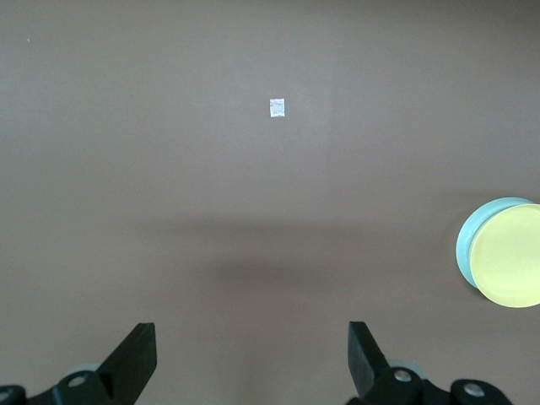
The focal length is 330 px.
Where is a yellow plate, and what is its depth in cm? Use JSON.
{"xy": [504, 249], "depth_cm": 56.5}
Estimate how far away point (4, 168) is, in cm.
56.8
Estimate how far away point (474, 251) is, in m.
0.560
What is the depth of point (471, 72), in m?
0.538
